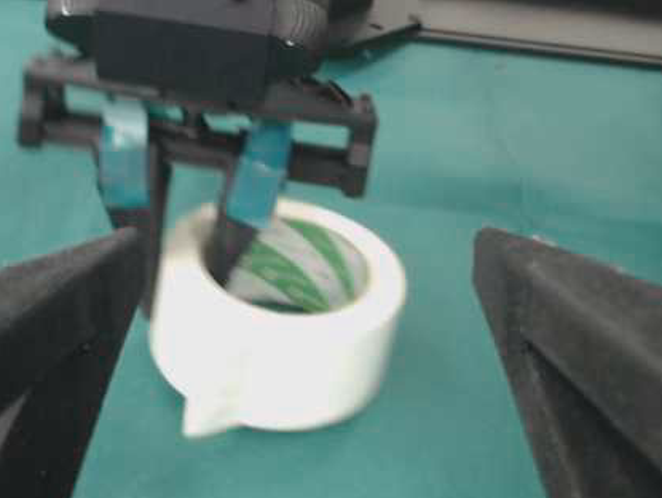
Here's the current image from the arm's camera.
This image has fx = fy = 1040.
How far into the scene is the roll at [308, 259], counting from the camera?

18.6 inches.

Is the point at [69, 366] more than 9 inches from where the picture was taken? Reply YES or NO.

NO.

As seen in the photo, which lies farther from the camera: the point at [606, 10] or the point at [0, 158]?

The point at [606, 10].

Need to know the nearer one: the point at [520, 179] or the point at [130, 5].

The point at [130, 5].

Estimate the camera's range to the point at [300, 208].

18.5 inches.

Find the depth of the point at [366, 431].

17.7 inches.

